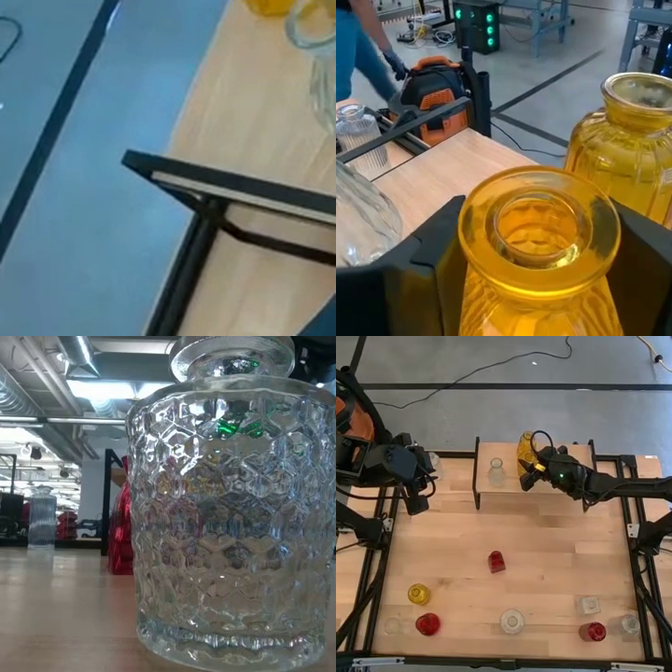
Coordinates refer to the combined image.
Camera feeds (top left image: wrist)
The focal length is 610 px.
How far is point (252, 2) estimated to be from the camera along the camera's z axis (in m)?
0.442

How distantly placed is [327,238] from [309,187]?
5.93 inches

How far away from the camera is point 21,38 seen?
7.687ft

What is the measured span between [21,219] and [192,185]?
5.318 feet

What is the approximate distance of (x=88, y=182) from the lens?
188.8 cm

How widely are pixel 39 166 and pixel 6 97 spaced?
0.350 meters

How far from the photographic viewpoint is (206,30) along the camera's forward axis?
1896 mm

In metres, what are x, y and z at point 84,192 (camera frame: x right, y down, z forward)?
(-0.224, 0.077, 1.876)

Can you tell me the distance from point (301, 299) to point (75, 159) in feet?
4.915

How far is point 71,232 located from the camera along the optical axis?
183.9 centimetres

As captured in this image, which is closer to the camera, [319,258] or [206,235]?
[319,258]

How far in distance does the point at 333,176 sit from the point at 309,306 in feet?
0.561

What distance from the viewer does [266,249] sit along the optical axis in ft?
1.805

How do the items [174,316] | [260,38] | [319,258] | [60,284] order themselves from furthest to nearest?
[60,284] > [174,316] > [319,258] > [260,38]

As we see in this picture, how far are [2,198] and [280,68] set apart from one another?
1710mm

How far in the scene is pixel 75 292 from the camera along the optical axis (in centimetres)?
174.1

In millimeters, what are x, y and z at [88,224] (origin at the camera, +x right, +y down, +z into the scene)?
(-209, 164, 1818)

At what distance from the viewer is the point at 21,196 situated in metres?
2.009

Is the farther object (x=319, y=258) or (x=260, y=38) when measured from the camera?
(x=319, y=258)

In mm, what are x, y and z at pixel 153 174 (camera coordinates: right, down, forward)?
(-7, 5, 435)

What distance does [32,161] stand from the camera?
80.67 inches

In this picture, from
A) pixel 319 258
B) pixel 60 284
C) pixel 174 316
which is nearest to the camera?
pixel 319 258
